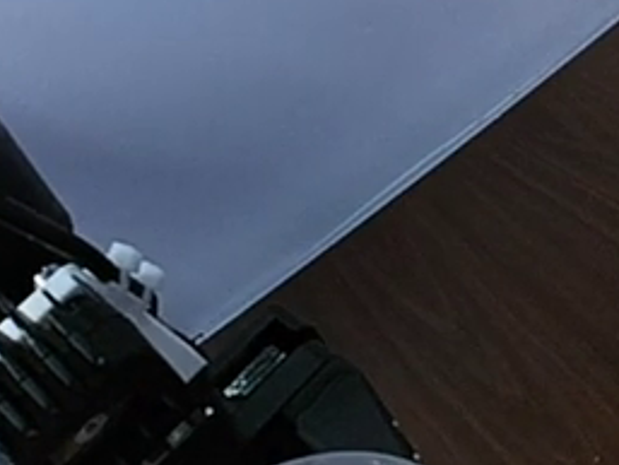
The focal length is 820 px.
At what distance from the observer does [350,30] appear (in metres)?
0.70

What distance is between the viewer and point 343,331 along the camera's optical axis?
66.5 centimetres

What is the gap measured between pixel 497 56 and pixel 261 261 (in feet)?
0.99

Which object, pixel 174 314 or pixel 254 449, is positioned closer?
pixel 254 449

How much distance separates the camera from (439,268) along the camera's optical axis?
0.66 m

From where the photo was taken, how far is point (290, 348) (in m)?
0.21

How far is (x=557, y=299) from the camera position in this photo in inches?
22.86

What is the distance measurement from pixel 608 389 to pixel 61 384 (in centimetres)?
46.1

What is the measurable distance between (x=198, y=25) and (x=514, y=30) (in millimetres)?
319

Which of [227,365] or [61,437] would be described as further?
[227,365]

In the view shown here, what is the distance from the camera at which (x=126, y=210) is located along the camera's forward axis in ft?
2.28

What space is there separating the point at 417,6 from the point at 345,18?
2.88 inches

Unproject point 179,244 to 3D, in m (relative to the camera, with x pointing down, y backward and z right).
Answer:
(0.012, -0.730, -0.116)

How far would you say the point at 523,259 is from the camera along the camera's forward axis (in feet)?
2.04

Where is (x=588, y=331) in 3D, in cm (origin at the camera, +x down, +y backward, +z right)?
(7.3, -55.0, 19.4)

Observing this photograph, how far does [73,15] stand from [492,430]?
0.43 m

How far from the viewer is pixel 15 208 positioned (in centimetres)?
20.1

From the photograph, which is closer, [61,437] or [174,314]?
[61,437]

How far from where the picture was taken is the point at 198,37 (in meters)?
0.65

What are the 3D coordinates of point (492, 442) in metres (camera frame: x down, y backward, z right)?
(0.144, -0.534, 0.121)

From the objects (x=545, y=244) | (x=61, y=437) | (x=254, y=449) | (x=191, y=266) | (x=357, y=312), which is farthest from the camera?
(x=191, y=266)

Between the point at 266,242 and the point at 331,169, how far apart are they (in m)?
0.09

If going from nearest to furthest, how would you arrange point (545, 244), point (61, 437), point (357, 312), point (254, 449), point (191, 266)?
point (61, 437) < point (254, 449) < point (545, 244) < point (357, 312) < point (191, 266)
